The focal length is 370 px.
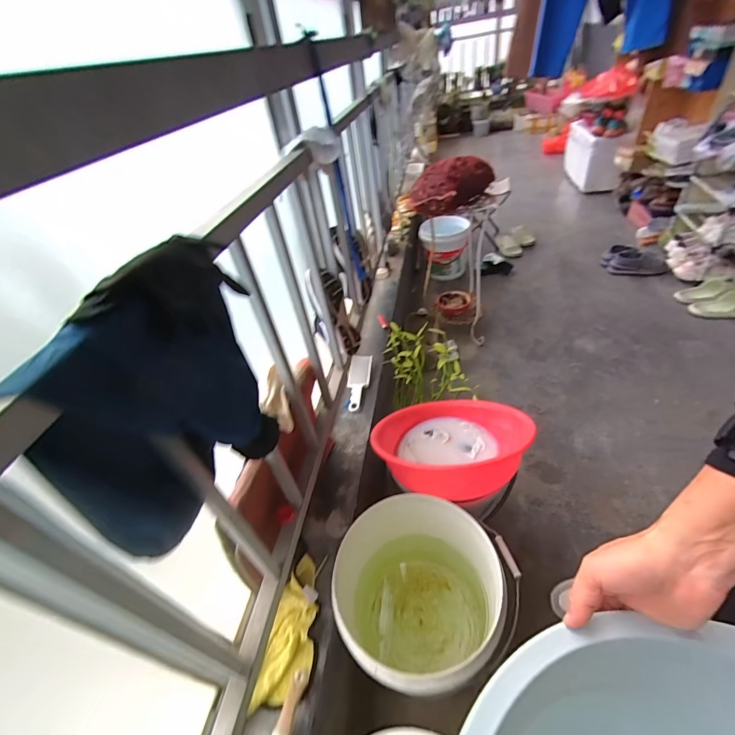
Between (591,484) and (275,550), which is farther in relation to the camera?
(591,484)

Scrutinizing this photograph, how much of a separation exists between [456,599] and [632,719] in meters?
0.554

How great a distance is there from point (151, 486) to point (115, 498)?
42 mm

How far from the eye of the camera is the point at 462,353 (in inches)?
60.72

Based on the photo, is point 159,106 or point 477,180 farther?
point 477,180

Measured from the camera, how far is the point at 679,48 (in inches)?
66.07

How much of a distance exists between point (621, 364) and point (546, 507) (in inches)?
27.10

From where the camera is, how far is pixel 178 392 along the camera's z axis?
1.105 feet

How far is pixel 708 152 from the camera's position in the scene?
1508mm

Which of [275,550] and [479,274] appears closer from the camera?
[275,550]

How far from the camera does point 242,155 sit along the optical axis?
2.194 ft

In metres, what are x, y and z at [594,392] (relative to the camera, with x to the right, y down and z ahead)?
(0.798, 0.088, 1.312)

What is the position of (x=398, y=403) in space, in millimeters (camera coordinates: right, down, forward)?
(102, 119, 1250)

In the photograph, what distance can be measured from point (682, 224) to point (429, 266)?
1261 millimetres

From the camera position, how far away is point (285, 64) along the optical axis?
2.138 feet

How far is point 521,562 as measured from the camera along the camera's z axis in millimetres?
935

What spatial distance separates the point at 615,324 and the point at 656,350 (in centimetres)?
19.1

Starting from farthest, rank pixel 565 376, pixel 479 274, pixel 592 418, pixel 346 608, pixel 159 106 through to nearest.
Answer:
pixel 479 274 > pixel 565 376 > pixel 592 418 > pixel 346 608 > pixel 159 106

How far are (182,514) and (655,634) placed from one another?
0.469 metres

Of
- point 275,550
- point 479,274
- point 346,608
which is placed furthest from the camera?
point 479,274

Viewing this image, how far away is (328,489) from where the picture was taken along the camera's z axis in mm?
885

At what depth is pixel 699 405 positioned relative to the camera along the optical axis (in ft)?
3.979

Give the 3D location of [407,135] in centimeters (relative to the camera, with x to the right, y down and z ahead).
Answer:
(16.2, -94.1, 151.3)
